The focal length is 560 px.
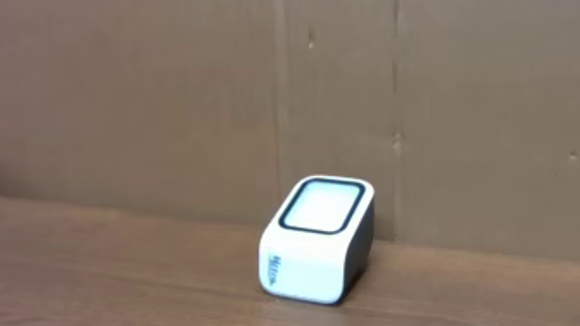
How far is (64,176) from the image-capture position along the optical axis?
87.2cm

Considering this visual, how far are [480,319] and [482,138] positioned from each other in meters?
0.203

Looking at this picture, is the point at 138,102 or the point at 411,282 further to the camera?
the point at 138,102

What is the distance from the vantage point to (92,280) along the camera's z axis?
61.6cm

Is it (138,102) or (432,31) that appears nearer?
(432,31)

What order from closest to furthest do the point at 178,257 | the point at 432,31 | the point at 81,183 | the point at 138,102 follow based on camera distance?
the point at 432,31 → the point at 178,257 → the point at 138,102 → the point at 81,183

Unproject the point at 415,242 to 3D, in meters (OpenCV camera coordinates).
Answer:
(0.149, 0.094, 0.645)

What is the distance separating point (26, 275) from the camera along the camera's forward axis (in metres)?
0.643

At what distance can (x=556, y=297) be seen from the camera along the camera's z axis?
50.0 centimetres

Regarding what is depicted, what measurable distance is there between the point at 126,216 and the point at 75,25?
0.256 metres

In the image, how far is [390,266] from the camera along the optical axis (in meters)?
0.591

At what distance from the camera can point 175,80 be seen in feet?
2.439

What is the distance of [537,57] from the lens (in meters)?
0.538

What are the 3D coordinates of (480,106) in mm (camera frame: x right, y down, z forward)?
(203, -61, 576)

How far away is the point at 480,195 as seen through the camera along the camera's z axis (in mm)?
597

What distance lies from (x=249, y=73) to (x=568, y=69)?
0.361 m

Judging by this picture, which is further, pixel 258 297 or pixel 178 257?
pixel 178 257

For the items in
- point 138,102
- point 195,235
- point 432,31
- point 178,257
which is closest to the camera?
point 432,31

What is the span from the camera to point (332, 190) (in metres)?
0.585

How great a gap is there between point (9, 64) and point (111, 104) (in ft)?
0.573

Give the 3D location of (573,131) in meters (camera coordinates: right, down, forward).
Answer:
(0.290, -0.033, 0.537)

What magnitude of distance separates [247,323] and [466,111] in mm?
311

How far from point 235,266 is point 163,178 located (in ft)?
0.721
